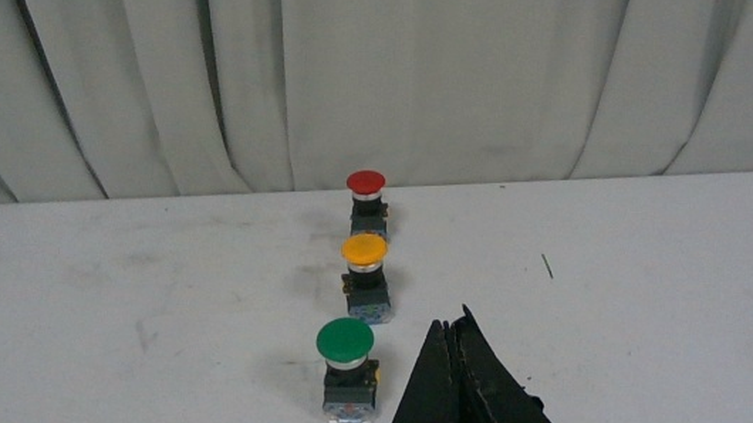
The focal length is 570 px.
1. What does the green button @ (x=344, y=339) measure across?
roughly 36 millimetres
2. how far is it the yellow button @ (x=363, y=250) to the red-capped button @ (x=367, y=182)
roughly 114 millimetres
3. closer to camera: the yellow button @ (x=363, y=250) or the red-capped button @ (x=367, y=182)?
the yellow button
